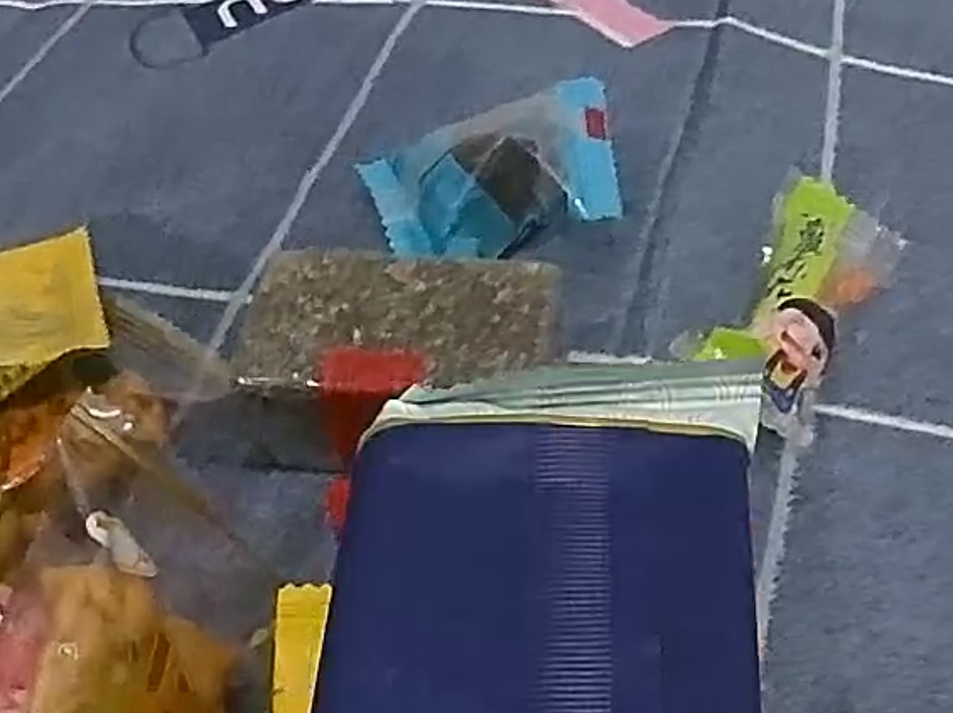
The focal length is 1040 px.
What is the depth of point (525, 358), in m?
0.179
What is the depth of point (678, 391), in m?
0.143
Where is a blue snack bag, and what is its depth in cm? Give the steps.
Location: (483, 186)
Opposite edges: (384, 225), (612, 141)
Apparent size = sqrt((612 - 384)^2 + (225 - 141)^2) = 243 px
Real size ≈ 5.4 cm
Depth = focal length * real size / apparent size = 1040 * 5.4 / 243 = 23.1 cm
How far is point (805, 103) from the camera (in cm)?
25.2
